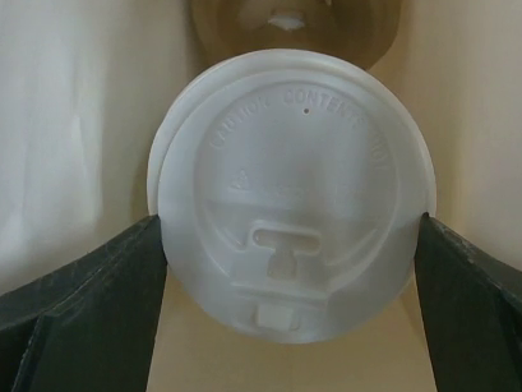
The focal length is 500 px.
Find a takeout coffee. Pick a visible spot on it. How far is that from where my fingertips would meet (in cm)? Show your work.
Where the fingertips would meet: pixel (291, 226), depth ≈ 14.9 cm
Takeout coffee: pixel (292, 190), depth ≈ 14.2 cm
Forward = object depth - fingertip depth = 14.2 - 14.9 = -0.7 cm
Right of the fingertips ≈ 0.1 cm
Down from the fingertips ≈ -1.1 cm
Total distance = √(forward² + right² + down²) = √((-0.7)² + 0.1² + (-1.1)²) = 1.3 cm
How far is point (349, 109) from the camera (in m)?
0.138
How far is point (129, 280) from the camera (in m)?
0.110
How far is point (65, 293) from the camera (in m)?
0.087
